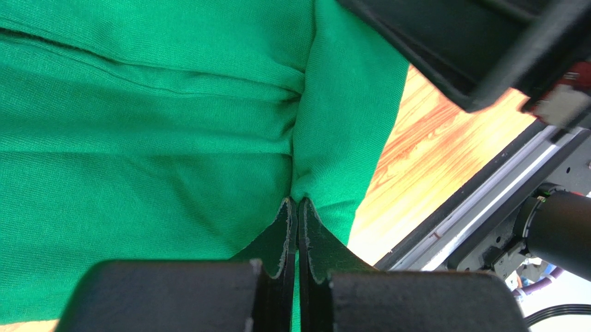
### Give the distance from the end effector fingertips to the green cloth at pixel (194, 109). (Unit: inches)
That's about 2.6 inches.

